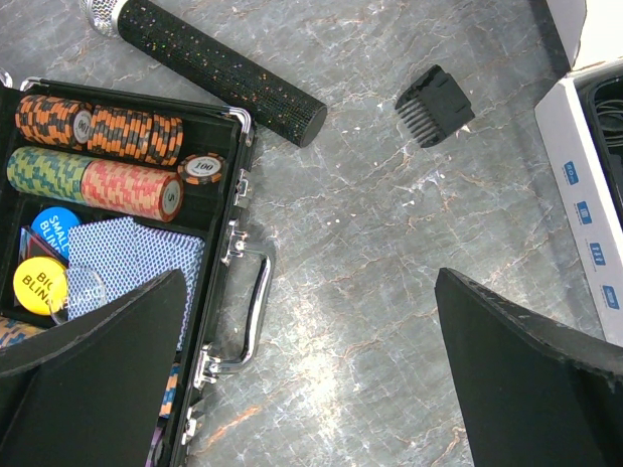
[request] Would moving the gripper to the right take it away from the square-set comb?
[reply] no
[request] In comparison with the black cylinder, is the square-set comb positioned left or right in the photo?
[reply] right
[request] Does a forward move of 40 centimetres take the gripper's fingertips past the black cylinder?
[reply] yes
